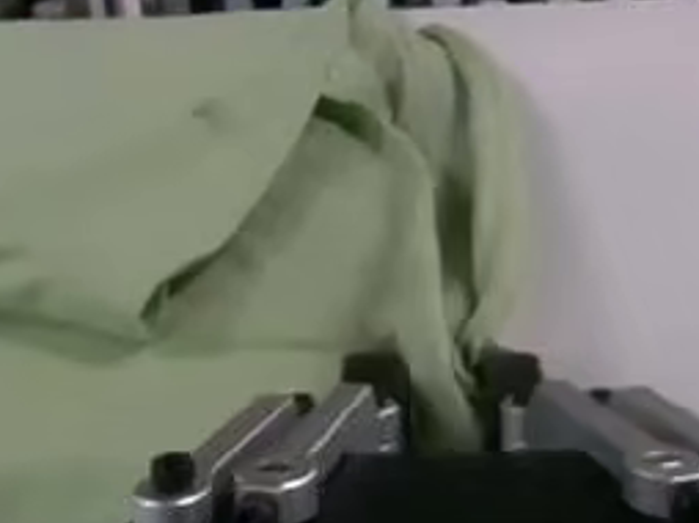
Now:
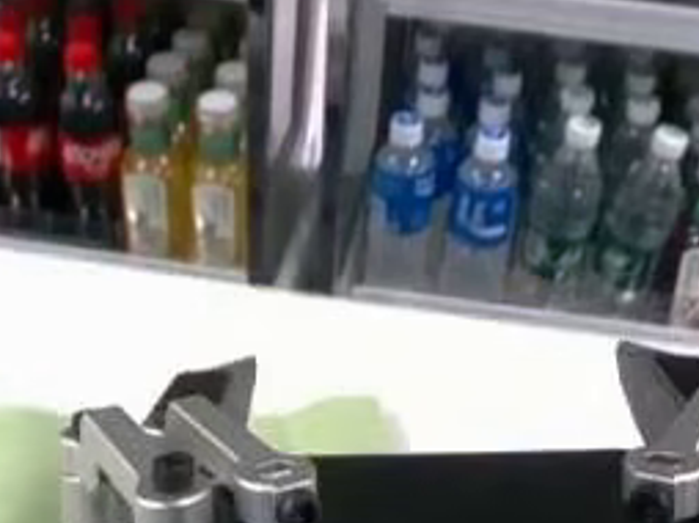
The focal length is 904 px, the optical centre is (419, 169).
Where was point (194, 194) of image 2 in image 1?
hidden
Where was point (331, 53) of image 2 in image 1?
out of view
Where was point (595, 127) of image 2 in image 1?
out of view
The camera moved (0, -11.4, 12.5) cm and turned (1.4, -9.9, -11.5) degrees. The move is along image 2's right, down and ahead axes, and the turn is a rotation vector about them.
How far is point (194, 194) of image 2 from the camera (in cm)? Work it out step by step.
In image 1: hidden, so can't triangulate
Depth ≈ 91.2 cm
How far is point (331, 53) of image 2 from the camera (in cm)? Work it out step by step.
In image 1: out of view, so can't triangulate
Depth ≈ 73.4 cm
